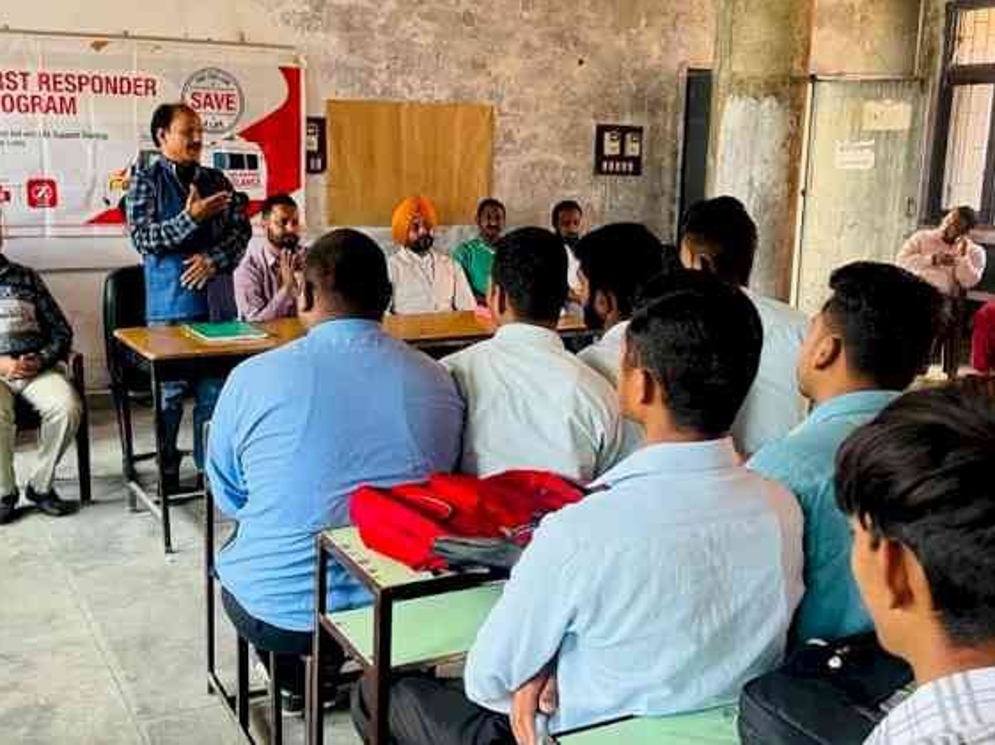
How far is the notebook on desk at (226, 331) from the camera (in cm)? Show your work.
Edges: (191, 334), (265, 330)
Physical span ≈ 29.4 cm
Span in pixels = √((265 − 191)² + (334 − 330)²) = 74 px
Focal length ≈ 1070 px
Distance from the camera = focal length × physical span ÷ span in pixels = 1070 × 29.4 ÷ 74 = 425.1 cm
